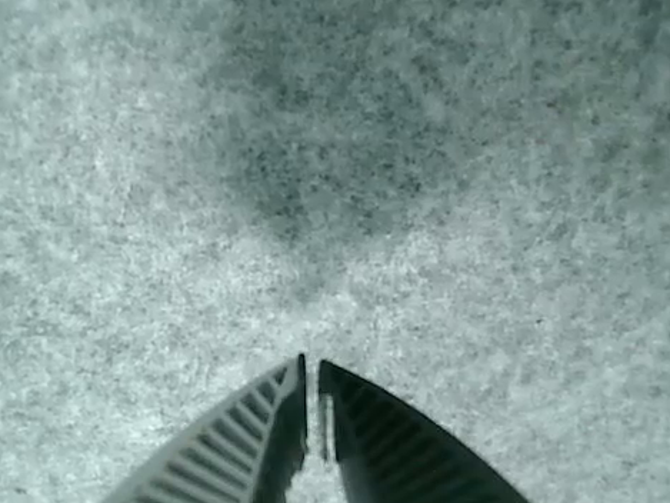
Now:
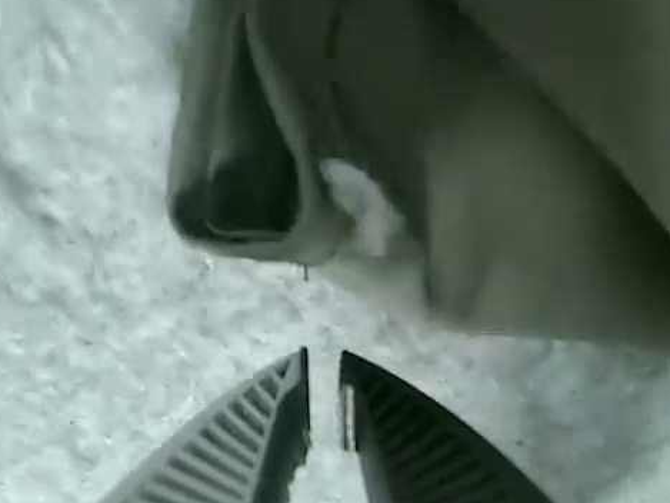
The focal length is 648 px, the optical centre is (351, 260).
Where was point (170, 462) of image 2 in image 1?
on the gripper
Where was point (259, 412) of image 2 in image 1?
on the gripper
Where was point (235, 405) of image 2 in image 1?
on the gripper
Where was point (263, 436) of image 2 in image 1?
on the gripper
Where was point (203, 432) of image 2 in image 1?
on the gripper
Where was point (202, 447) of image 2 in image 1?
on the gripper
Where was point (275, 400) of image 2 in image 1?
on the gripper
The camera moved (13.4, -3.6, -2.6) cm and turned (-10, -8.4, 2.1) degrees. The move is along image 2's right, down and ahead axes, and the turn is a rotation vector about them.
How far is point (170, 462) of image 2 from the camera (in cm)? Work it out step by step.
Match in image 1: it moves with the camera, so can't triangulate
Depth by eye ≈ 9.5 cm
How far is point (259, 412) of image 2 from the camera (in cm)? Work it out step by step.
Match in image 1: it moves with the camera, so can't triangulate
Depth by eye ≈ 10.8 cm
